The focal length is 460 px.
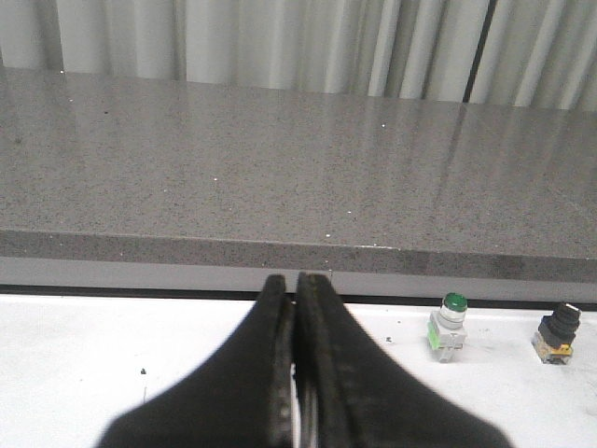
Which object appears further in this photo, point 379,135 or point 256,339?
point 379,135

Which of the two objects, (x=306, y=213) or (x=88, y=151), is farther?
(x=88, y=151)

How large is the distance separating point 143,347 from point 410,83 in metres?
0.870

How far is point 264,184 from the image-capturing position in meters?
0.664

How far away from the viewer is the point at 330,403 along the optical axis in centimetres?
7.2

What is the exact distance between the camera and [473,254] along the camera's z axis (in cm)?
56.0

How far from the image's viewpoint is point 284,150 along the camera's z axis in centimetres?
77.5

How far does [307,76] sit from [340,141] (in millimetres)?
352

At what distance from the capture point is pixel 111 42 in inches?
41.73

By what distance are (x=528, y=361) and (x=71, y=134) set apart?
0.739 meters

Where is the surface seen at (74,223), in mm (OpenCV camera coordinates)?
(-263, 24, 539)

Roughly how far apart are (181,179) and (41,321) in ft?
0.809

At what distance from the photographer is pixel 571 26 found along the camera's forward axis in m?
1.078

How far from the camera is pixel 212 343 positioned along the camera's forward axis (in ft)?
1.721

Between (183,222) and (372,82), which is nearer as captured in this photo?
(183,222)

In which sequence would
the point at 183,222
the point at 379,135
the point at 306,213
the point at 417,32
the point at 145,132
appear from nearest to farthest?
the point at 183,222 < the point at 306,213 < the point at 145,132 < the point at 379,135 < the point at 417,32

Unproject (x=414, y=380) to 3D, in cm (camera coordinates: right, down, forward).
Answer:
(1.8, 2.8, 7.2)

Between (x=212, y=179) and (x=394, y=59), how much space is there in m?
0.642

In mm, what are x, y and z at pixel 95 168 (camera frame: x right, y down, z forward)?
(-292, -50, 660)

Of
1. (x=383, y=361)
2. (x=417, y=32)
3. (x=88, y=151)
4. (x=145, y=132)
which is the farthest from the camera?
(x=417, y=32)

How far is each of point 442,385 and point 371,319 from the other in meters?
0.113

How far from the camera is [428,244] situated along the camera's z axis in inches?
22.30

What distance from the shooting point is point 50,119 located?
2.634 feet
